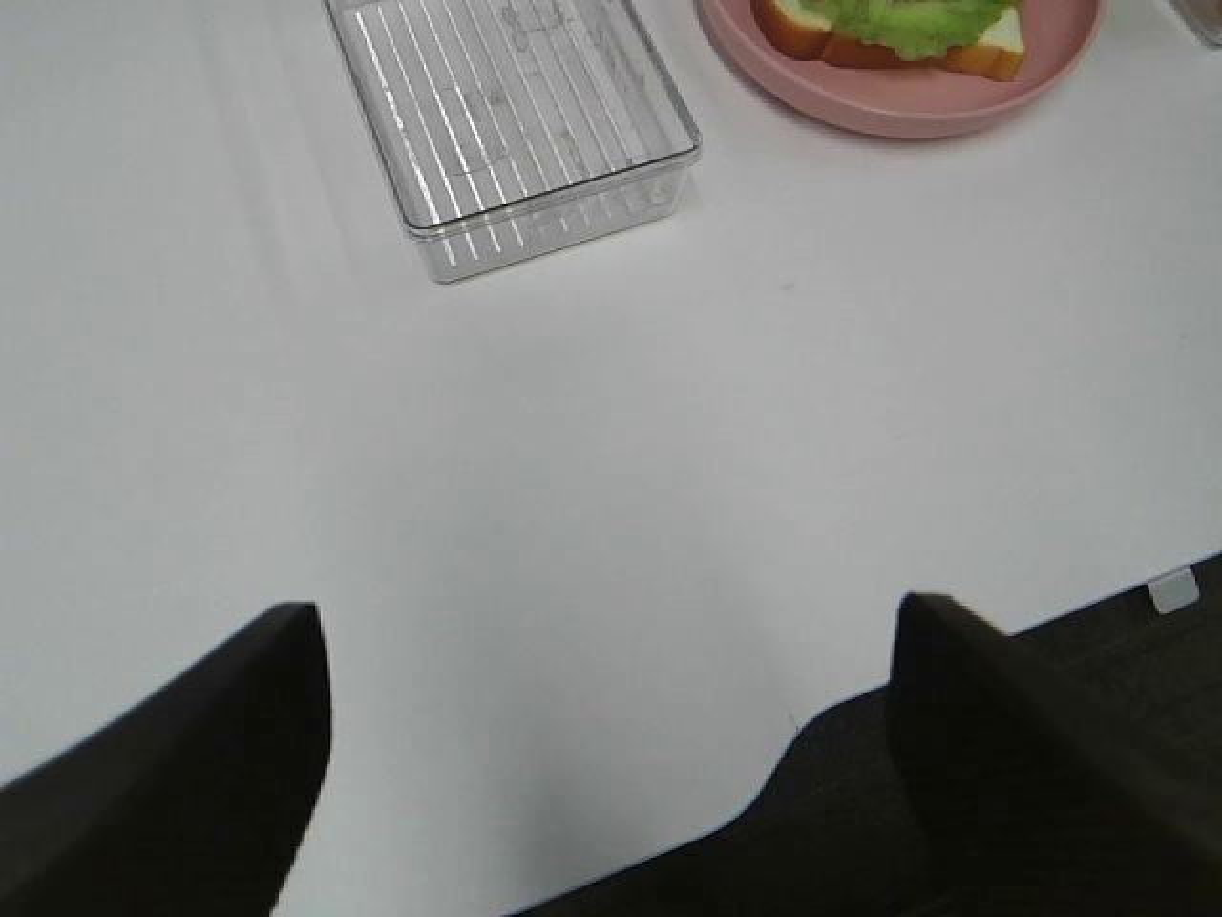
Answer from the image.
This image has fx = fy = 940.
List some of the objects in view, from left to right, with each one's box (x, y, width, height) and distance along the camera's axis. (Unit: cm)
clear plastic basket: [328, 0, 373, 283]; 46.2 cm
pink plate: [697, 0, 409, 138]; 48.2 cm
bread slice: [752, 0, 273, 82]; 46.8 cm

